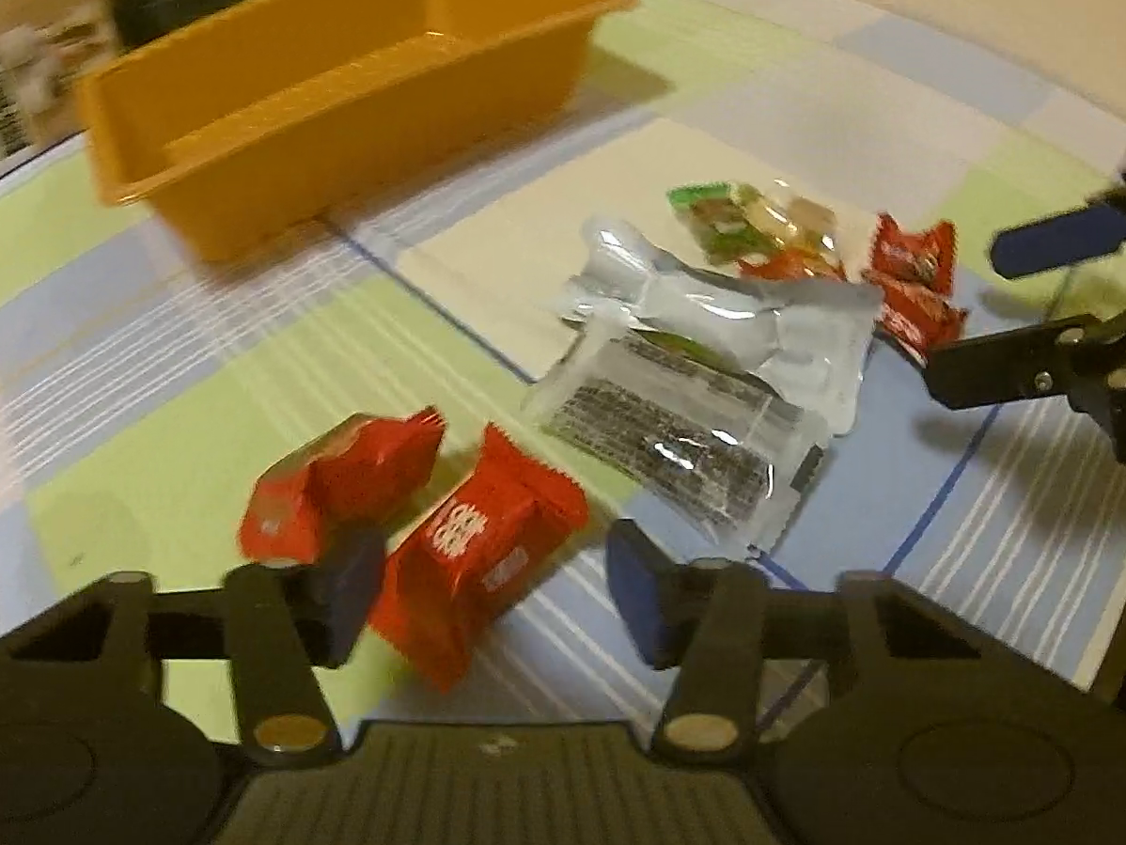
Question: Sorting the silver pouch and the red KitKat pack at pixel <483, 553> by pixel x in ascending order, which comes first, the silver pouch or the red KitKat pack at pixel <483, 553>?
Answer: the red KitKat pack

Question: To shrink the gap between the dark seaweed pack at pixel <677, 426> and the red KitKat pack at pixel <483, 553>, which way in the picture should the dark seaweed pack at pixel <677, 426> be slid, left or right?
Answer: left

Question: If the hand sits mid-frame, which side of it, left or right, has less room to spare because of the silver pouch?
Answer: right

